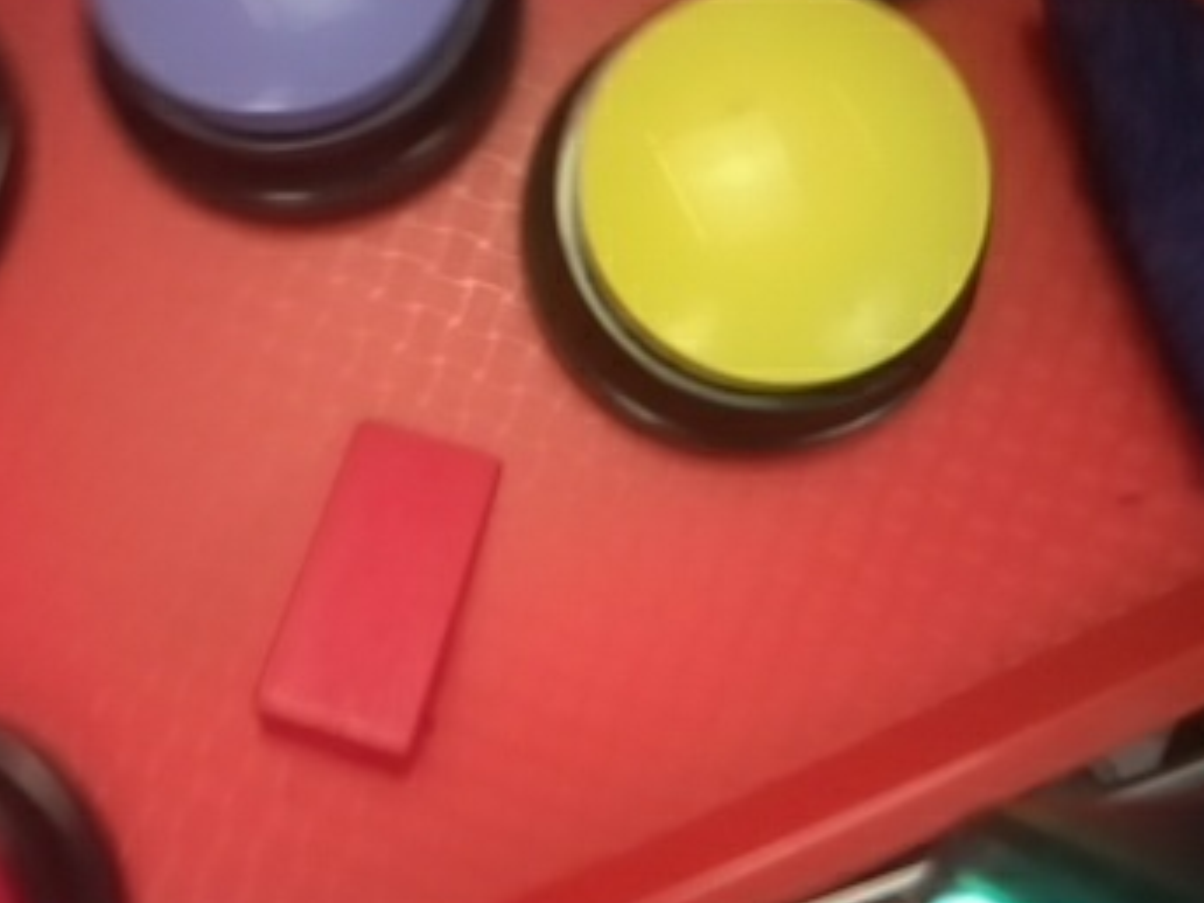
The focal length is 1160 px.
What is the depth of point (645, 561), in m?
0.223
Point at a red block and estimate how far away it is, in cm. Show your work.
Pixel: (376, 596)
Edge pixels: (330, 741), (425, 437)
Span in the image = √((425 - 330)² + (741 - 437)²) = 318 px
Physical span ≈ 5.9 cm
Distance = focal length · physical span / span in the image = 1160 · 5.9 / 318 = 21.5 cm
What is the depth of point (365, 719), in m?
0.206
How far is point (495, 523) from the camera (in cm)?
22.3
